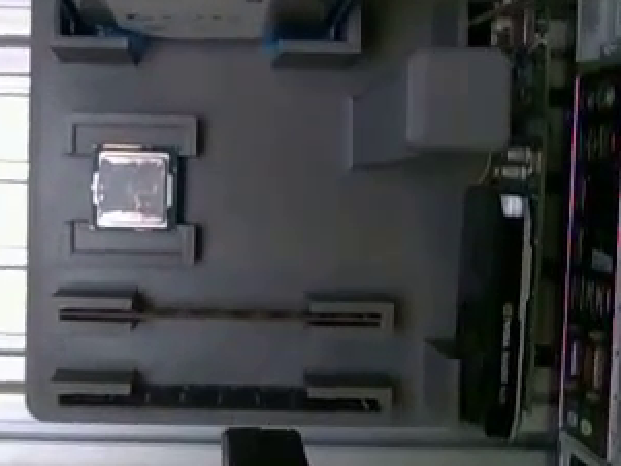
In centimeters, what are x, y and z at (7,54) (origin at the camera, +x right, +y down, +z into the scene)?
(-13.6, -8.0, 35.0)

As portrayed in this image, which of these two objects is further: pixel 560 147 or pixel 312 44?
pixel 560 147

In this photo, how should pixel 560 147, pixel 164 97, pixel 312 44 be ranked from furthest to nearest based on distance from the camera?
1. pixel 560 147
2. pixel 164 97
3. pixel 312 44

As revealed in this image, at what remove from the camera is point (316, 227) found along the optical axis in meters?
0.36

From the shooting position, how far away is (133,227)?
345 mm

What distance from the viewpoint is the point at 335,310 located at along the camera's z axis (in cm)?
35.3

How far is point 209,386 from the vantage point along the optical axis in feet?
1.19

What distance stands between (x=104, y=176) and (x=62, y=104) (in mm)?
39

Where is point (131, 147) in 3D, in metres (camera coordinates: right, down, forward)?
(-0.077, -0.037, 0.342)

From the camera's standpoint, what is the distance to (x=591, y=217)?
1.172ft

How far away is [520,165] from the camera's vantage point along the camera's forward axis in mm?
311

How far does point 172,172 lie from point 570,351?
188mm

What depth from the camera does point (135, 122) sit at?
1.129 feet

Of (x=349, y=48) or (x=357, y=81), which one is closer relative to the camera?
(x=349, y=48)

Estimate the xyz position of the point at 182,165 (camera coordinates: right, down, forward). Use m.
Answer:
(-0.057, -0.030, 0.355)

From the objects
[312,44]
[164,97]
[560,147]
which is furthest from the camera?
[560,147]

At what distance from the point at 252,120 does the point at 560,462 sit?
20.5 cm

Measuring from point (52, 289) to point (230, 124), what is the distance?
0.350ft

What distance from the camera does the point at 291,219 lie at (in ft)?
1.19

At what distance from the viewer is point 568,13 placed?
383 millimetres

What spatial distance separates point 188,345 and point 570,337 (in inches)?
6.54

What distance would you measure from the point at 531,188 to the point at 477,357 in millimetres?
67
